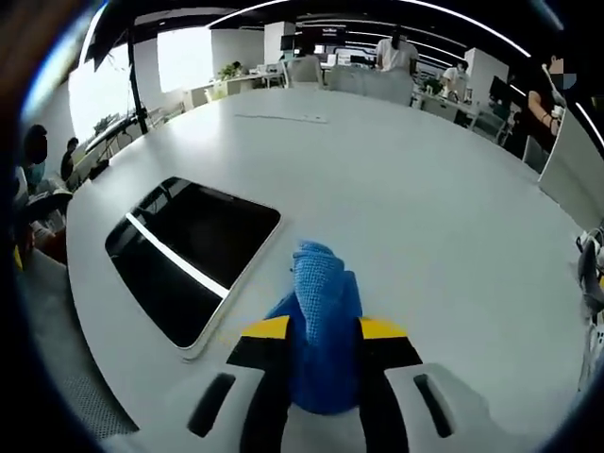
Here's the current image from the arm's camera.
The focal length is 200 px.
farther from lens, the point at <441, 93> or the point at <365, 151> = The point at <441, 93>.
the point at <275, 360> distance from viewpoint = 3 inches.
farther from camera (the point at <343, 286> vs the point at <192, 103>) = The point at <192, 103>.
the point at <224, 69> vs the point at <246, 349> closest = The point at <246, 349>.
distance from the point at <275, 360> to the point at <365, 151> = 13 inches.
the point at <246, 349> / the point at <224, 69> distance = 198 inches.
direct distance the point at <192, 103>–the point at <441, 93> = 196 inches.
